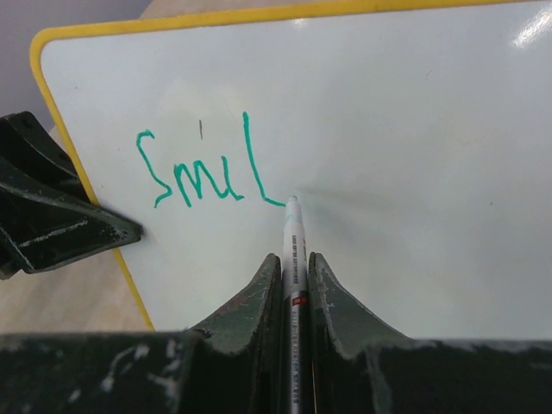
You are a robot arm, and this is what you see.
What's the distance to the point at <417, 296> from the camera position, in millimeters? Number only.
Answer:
223
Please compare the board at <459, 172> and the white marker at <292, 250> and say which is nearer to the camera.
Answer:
white marker
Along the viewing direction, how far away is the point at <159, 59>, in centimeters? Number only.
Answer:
20
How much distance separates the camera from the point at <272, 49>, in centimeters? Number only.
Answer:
18
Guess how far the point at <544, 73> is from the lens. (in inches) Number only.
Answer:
6
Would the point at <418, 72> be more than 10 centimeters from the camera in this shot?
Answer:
yes
